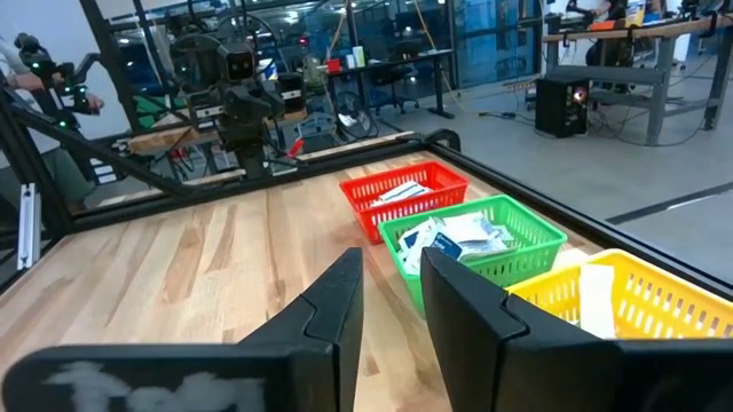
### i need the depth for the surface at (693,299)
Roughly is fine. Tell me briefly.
Around 25 cm.

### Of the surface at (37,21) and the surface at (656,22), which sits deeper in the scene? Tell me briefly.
the surface at (656,22)

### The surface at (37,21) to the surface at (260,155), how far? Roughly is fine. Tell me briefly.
About 263 cm.

